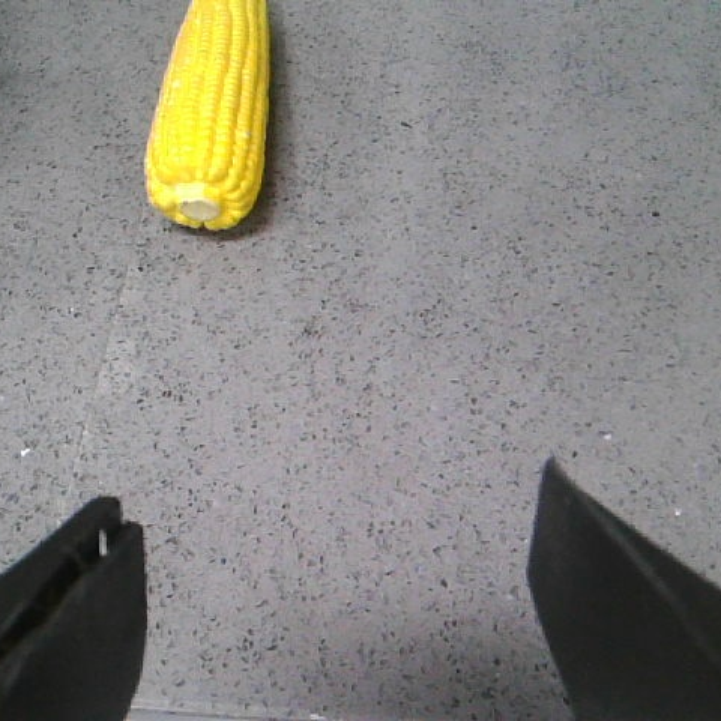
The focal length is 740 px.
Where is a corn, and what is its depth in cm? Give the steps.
Pixel: (208, 135)
Edges: (157, 108), (266, 117)
Apparent size = sqrt((266 - 157)^2 + (117 - 108)^2) = 109 px
Physical size ≈ 4.8 cm
Depth = focal length * physical size / apparent size = 740 * 4.8 / 109 = 32.6 cm
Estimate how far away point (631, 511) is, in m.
0.27
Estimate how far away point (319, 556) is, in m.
0.26
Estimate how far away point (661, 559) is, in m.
0.09
